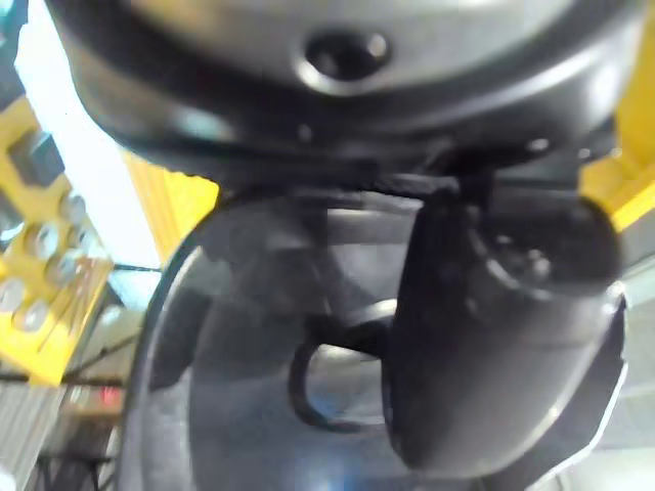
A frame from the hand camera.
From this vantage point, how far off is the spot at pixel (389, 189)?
The depth of the spot at pixel (389, 189) is 0.068 m.
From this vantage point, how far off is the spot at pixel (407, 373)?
The depth of the spot at pixel (407, 373) is 0.069 m.
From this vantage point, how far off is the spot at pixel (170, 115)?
The depth of the spot at pixel (170, 115) is 0.048 m.
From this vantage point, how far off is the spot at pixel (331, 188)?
The depth of the spot at pixel (331, 188) is 0.068 m.
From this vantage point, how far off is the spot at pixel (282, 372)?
The depth of the spot at pixel (282, 372) is 0.092 m.
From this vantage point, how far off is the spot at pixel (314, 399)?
The depth of the spot at pixel (314, 399) is 0.095 m.
